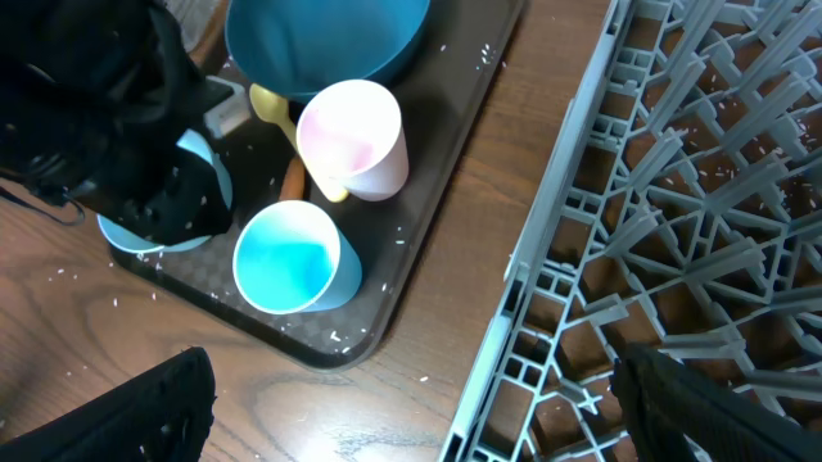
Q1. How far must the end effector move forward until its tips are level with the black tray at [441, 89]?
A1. 33 cm

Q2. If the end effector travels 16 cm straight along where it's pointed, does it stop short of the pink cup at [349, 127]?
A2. yes

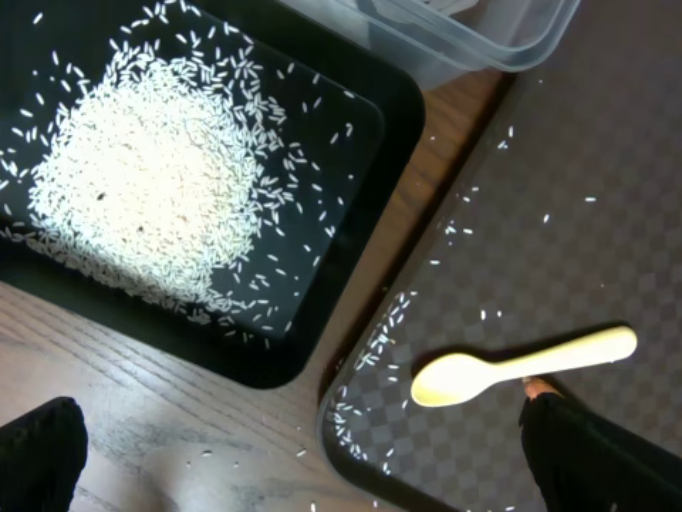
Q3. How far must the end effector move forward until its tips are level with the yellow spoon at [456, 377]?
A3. 16 cm

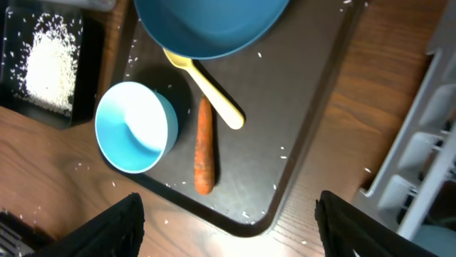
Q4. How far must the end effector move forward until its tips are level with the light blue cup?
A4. 25 cm

